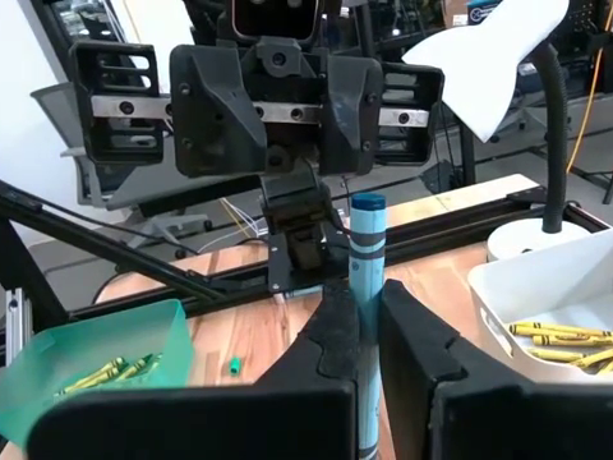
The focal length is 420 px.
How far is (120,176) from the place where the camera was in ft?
8.79

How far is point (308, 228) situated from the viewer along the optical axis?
1.832 feet

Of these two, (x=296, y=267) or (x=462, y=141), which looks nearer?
(x=296, y=267)

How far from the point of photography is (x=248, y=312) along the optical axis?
56.3 centimetres

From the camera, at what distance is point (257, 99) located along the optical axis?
0.696 ft

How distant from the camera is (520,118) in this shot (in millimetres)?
3092

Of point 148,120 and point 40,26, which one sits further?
point 40,26

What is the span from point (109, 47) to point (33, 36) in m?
3.60

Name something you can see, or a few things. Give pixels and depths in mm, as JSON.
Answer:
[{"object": "blue-teal crayon", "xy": [365, 276], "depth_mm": 92}]

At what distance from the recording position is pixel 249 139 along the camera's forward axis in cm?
16.3

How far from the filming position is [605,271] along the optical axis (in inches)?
16.03

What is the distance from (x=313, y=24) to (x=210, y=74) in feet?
0.23

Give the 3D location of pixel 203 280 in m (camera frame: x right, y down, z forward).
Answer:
(-0.140, 0.069, 0.582)

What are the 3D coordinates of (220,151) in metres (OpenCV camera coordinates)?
(-0.038, -0.035, 0.186)

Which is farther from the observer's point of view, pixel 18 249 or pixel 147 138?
pixel 18 249

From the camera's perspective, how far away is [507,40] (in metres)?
0.39

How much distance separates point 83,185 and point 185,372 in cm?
250.4

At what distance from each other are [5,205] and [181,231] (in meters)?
2.57
